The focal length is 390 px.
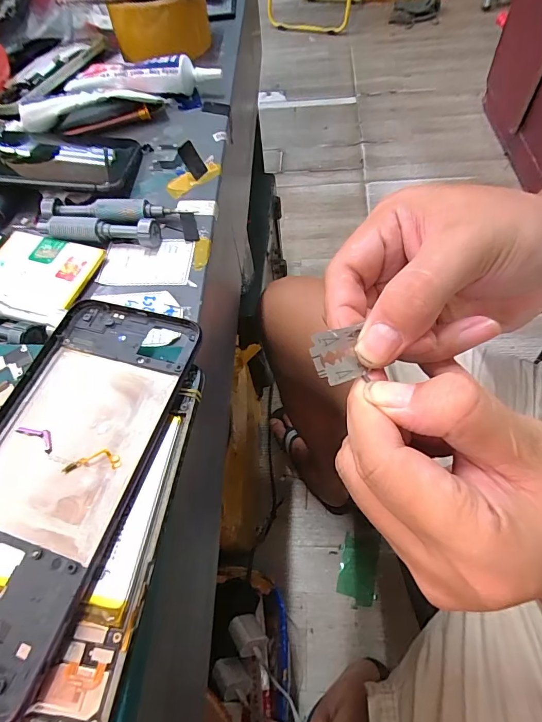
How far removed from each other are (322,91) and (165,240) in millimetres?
2012

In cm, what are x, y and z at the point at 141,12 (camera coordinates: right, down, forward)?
(-12.1, -32.5, 36.6)

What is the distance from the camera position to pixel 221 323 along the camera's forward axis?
581 mm

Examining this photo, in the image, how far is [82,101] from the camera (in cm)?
31.9

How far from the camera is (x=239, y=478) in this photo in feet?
2.048

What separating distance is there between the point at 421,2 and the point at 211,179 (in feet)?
8.360

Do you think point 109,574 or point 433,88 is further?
point 433,88

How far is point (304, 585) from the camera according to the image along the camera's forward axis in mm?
784

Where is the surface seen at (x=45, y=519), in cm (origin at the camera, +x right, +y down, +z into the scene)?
(-8.7, 6.1, 15.2)

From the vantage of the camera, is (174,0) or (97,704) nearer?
(97,704)

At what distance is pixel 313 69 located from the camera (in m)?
1.910

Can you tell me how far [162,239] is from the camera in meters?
0.268

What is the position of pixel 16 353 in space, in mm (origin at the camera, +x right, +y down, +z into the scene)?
(-133, -4, 206)

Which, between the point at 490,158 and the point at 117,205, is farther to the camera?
the point at 490,158

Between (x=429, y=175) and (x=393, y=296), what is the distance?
1462 millimetres

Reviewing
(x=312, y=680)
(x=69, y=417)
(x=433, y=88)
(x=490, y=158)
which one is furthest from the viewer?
(x=433, y=88)

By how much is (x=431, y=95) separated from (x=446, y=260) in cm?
193.0

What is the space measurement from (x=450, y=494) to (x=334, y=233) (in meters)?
1.244

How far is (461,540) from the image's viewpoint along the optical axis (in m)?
0.128

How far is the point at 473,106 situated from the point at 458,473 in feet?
6.140

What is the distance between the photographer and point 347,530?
833 millimetres

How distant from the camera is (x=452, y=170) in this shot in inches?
54.38

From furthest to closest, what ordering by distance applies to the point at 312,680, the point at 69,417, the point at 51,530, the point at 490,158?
the point at 490,158
the point at 312,680
the point at 69,417
the point at 51,530
